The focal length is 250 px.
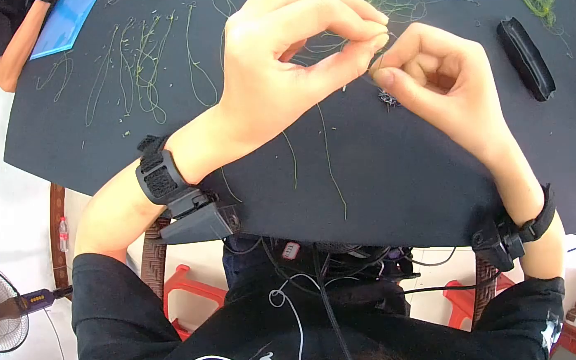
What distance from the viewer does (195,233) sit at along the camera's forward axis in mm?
193

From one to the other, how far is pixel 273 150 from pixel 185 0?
0.747 feet

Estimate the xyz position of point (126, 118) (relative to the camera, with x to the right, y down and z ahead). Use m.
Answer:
(-0.186, -0.066, 0.240)

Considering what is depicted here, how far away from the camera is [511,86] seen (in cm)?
19.9

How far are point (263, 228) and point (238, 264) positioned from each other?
289 mm

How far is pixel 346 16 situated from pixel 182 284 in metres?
1.036

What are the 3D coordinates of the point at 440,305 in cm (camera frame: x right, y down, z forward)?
(67.2, 57.6, 87.4)

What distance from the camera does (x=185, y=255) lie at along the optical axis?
1.162 meters

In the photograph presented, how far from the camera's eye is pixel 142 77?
0.788ft

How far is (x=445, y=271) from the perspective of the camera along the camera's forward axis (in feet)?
3.032

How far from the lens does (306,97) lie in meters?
0.130

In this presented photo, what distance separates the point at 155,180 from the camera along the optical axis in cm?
16.6

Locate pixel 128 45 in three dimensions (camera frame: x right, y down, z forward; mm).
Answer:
(-210, -169, 244)

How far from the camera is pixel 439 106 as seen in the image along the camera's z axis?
129 millimetres

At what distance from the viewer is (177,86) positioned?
235 millimetres
